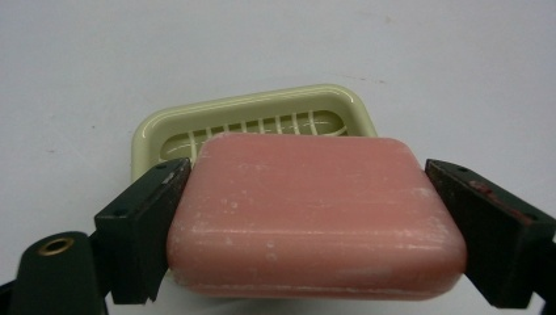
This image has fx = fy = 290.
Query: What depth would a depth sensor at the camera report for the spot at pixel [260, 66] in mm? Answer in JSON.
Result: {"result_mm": 208}
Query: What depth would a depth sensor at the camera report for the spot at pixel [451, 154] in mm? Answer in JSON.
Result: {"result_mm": 178}
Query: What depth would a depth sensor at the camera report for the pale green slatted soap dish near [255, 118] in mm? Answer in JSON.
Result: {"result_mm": 160}
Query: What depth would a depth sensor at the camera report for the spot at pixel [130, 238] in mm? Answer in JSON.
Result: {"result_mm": 63}
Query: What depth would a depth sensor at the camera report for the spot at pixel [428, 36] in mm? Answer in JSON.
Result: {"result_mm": 228}
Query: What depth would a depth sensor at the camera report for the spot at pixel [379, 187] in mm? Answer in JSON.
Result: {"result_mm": 80}
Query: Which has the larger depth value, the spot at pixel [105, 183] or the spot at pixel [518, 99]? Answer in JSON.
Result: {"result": "spot at pixel [518, 99]"}
